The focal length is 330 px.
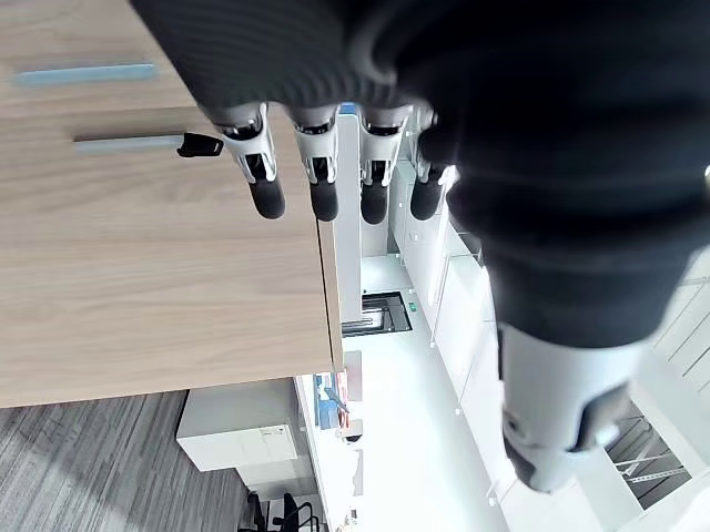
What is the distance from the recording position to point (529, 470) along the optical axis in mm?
67

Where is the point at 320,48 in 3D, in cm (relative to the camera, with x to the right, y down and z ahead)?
(-0.8, -4.2, 6.3)

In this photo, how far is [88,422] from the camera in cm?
107.3

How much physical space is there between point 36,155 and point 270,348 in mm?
356

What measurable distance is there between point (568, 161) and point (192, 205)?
1.302ft

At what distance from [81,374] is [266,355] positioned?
0.910ft

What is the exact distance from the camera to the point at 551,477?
0.224 feet

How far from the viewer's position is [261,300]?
18.60 inches

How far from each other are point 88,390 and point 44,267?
24.8 cm

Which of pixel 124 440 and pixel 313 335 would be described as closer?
pixel 313 335

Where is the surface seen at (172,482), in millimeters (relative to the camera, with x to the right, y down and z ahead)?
(-890, 954, 1561)

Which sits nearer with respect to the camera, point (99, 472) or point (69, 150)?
point (69, 150)

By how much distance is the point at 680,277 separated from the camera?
4.9 centimetres

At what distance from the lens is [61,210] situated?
0.355 metres

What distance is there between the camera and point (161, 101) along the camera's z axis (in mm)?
304

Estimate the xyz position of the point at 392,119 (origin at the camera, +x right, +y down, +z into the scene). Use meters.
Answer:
(0.009, -0.055, 0.118)

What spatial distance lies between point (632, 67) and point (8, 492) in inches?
49.89

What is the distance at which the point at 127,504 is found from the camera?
1.226 meters

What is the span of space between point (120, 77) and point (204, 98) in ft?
0.989

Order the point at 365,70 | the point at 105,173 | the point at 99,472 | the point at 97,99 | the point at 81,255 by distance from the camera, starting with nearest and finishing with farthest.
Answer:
1. the point at 365,70
2. the point at 97,99
3. the point at 105,173
4. the point at 81,255
5. the point at 99,472

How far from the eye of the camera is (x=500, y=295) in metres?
0.061

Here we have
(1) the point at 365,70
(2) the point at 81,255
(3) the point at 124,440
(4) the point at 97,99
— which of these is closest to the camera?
(1) the point at 365,70

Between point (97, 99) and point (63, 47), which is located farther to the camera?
point (97, 99)
